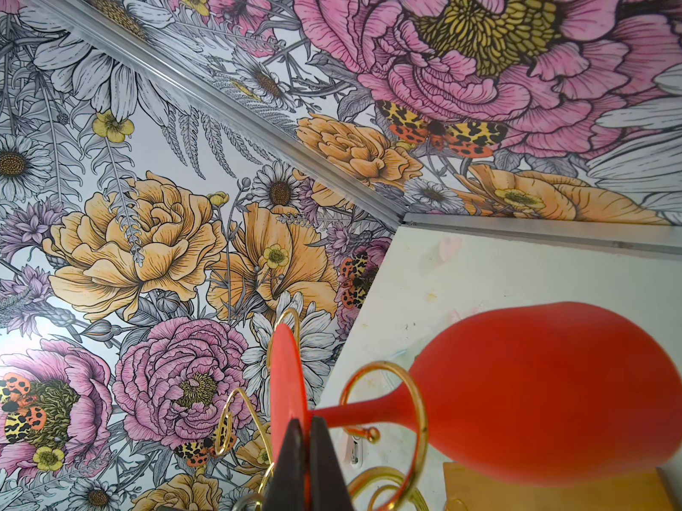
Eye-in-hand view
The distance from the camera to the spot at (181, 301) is 625 millimeters.
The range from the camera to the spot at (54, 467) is 563 millimeters.
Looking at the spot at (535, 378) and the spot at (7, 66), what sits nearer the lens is the spot at (535, 378).
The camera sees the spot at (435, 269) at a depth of 597 millimeters.
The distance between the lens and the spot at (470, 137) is 373 millimeters.
